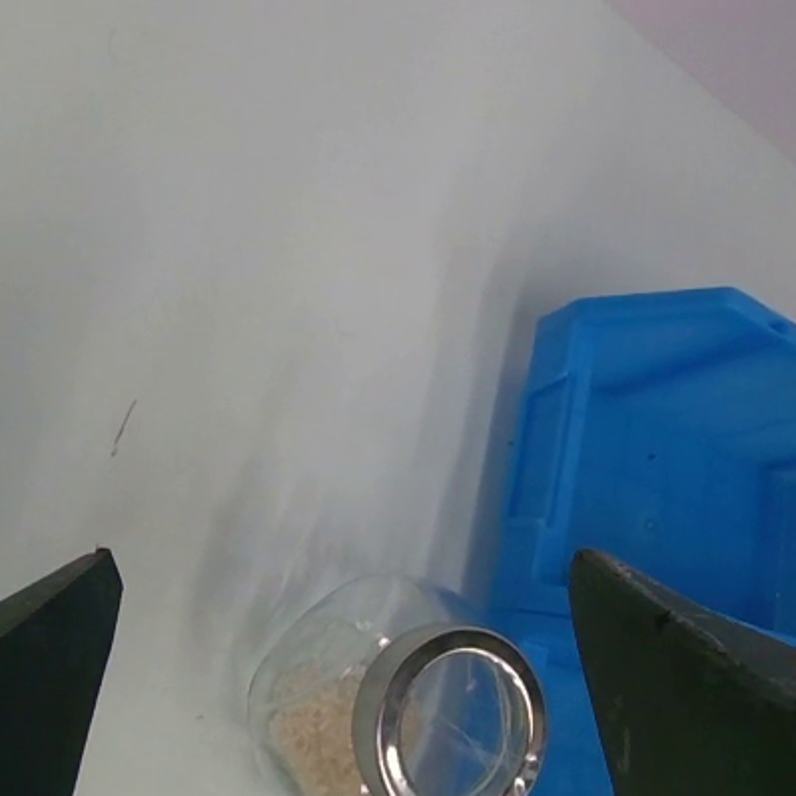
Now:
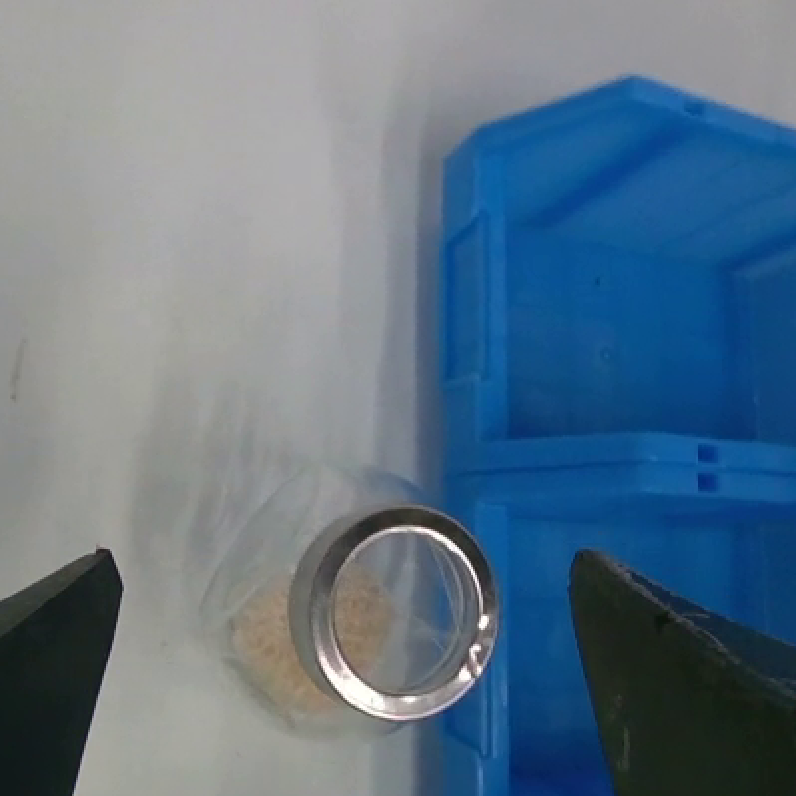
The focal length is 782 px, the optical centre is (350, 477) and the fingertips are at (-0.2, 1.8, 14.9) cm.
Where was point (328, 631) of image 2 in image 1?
[391, 735]
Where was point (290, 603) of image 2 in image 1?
[349, 701]
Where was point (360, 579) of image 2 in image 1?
[425, 691]
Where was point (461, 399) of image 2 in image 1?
[522, 539]
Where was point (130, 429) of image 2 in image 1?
[210, 506]
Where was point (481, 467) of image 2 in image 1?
[533, 607]
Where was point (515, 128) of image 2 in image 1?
[614, 308]
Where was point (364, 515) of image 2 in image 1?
[444, 630]
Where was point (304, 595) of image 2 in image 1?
[374, 696]
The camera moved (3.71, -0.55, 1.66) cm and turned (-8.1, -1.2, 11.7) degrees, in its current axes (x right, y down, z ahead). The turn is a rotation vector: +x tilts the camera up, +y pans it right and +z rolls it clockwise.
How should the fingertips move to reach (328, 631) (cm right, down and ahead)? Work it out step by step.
In image 1: (391, 735)
Lens distortion: small
Corrected for the turn = (391, 735) rotated by (8.1, 1.2, -11.7) degrees = (444, 604)
Parallax in x = 444 - 328 = 116 px
Pixels from centre = 444 - 350 = 94 px
Depth = (focal length * move right - pixels from centre * move ahead) / parallax = (782 * 3.71 - 94 * 1.66) / 116 = (2901.22 - 156.04) / 116 = 2745.18 / 116 = 23.7 cm
Right of the camera = (x - centre x) * depth / focal length = (328 - 350) * 23.7 / 782 = -0.7 cm
Down from the camera = (y - centre y) * depth / focal length = (631 - 477) * 23.7 / 782 = 4.7 cm
Offset = (right, down, depth) - fingertips = (-0.7, 4.7, 23.7) - (-0.2, 1.8, 14.9) = (-0.5, 2.9, 8.8) cm
Would the fingertips close on that exact spot? no
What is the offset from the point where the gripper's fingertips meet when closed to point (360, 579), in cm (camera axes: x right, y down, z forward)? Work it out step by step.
In image 1: (425, 691)
Lens distortion: small
Corrected for the turn = (425, 691) rotated by (8.1, 1.2, -11.7) degrees = (469, 556)
Parallax in x = 469 - 360 = 109 px
Pixels from centre = 469 - 350 = 119 px
Depth = (focal length * move right - pixels from centre * move ahead) / parallax = (782 * 3.71 - 119 * 1.66) / 109 = (2901.22 - 197.54) / 109 = 2703.68 / 109 = 24.8 cm
Right of the camera = (x - centre x) * depth / focal length = (360 - 350) * 24.8 / 782 = 0.3 cm
Down from the camera = (y - centre y) * depth / focal length = (579 - 477) * 24.8 / 782 = 3.2 cm
Offset = (right, down, depth) - fingertips = (0.3, 3.2, 24.8) - (-0.2, 1.8, 14.9) = (0.5, 1.4, 9.9) cm
Would the fingertips close on that exact spot? no
